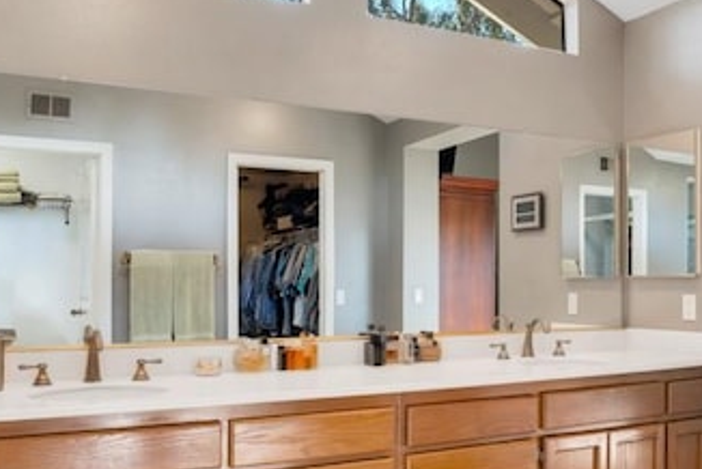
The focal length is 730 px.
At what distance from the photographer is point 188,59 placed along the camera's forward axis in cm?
293

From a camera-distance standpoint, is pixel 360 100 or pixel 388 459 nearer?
pixel 388 459

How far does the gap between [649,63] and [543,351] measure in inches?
63.1

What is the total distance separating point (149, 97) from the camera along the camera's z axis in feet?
9.39

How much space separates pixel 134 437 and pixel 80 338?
24.7 inches

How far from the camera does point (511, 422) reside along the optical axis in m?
2.82

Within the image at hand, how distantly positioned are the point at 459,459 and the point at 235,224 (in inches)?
50.3

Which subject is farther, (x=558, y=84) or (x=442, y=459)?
(x=558, y=84)

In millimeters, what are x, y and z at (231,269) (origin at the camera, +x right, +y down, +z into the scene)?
(-475, 147, 2939)

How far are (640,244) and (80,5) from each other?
283 centimetres

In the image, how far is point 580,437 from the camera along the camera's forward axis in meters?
2.99

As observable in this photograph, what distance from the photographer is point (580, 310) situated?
12.3 feet

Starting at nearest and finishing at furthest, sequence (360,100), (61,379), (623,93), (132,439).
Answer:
(132,439) → (61,379) → (360,100) → (623,93)

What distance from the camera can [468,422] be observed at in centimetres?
274

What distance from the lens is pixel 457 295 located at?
3.44 m

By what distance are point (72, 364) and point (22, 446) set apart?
1.92 feet

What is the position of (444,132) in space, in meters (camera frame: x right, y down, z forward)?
(0.45, -0.48, 3.46)

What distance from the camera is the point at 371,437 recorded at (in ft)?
8.39

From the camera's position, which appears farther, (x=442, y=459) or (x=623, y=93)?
(x=623, y=93)

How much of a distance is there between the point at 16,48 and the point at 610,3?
284 cm

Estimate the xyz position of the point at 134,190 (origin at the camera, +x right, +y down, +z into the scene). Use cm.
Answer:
(-82, -16, 284)

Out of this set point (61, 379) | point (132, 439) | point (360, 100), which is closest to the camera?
point (132, 439)

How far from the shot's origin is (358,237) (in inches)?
126
